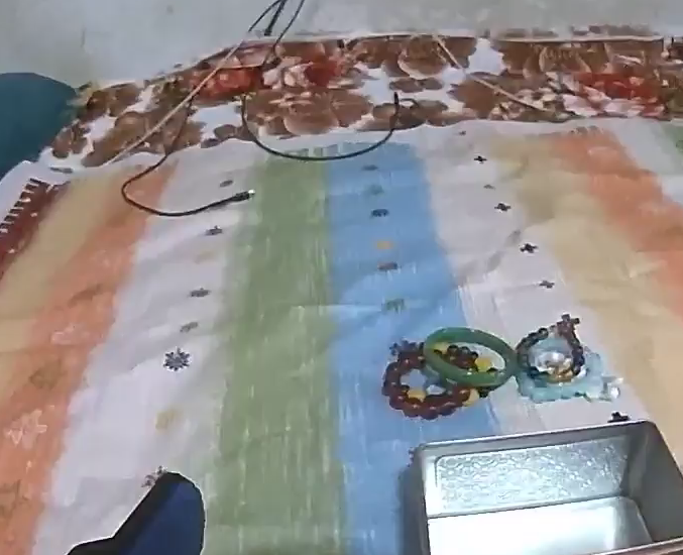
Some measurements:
The spot at column 481, row 188 sits 29 inches from the camera.
The real-world distance between the spot at column 433, row 465 and the spot at column 50, row 376 is approximately 14 inches.
The spot at column 533, row 41 appears at a camera distance of 41 inches.
Behind the spot at column 382, row 550, at a greater camera distance, sits the spot at column 50, row 376, by 6 inches.
Of the spot at column 374, row 385 and the spot at column 433, row 465, the lower depth value goes to the spot at column 433, row 465.
The spot at column 57, row 200 lies at roughly 33 inches from the camera.
